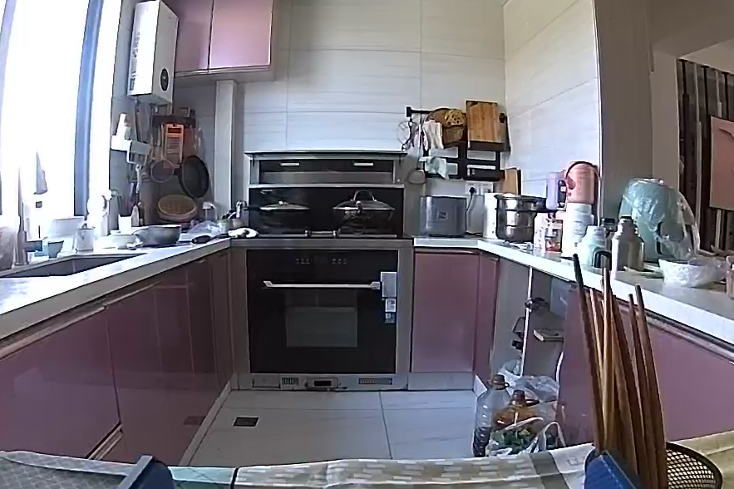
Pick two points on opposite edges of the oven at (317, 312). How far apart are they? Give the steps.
Actual span: about 82.8 cm
Edge pixels: (245, 312), (410, 314)
Apparent span = sqrt((410 - 245)^2 + (314 - 312)^2) = 165 px
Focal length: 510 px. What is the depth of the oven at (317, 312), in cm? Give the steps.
Depth = focal length * actual span / apparent span = 510 * 82.8 / 165 = 255.9 cm
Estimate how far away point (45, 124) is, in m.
1.76
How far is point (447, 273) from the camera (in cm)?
254.0
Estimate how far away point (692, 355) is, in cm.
85.8
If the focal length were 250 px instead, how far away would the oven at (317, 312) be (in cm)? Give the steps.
Depth = focal length * actual span / apparent span = 250 * 82.8 / 165 = 125.5 cm
